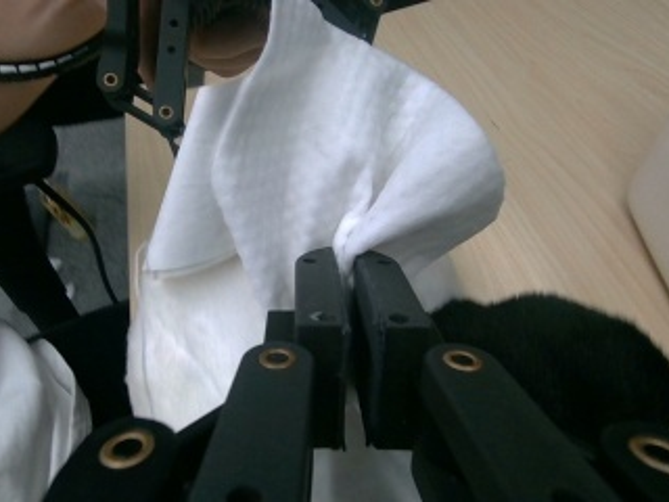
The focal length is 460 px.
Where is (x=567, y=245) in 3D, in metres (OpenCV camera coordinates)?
(0.168, -0.004, 0.344)

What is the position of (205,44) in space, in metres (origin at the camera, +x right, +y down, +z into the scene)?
(-0.057, -0.091, 0.196)

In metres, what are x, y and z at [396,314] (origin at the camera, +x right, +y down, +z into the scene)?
(0.010, 0.011, 0.079)

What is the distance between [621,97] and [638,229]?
0.492 feet

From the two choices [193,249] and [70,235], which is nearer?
[193,249]

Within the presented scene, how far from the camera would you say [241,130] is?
0.378 ft

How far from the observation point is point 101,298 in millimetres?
1145

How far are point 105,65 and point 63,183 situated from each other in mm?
1487

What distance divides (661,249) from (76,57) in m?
0.395

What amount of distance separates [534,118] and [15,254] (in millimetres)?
563

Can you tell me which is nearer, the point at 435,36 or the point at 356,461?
the point at 356,461

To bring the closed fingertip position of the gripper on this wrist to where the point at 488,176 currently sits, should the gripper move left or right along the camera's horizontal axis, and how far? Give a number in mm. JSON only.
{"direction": "right", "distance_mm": 38}

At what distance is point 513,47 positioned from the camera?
486 millimetres

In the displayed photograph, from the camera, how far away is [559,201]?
1.203ft

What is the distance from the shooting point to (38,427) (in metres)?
0.335

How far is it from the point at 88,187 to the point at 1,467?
127.3cm

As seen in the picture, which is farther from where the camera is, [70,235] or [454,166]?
[70,235]

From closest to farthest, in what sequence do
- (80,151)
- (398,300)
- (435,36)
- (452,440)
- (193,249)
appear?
(452,440) < (398,300) < (193,249) < (435,36) < (80,151)

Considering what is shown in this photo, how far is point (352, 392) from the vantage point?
89 millimetres

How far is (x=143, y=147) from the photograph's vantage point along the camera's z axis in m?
0.454

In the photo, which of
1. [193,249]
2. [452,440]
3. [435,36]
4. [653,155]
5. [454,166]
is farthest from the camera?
[435,36]

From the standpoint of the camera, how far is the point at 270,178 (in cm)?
12.1

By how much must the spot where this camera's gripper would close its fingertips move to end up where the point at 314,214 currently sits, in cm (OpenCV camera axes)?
(-0.5, -1.6, 0.8)

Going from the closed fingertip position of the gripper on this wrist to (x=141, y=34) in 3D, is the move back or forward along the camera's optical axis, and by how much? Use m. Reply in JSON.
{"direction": "forward", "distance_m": 0.058}

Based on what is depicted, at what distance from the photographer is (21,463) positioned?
1.021ft

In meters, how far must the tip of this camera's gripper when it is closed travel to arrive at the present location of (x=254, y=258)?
0.021

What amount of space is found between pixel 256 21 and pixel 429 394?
7.21 inches
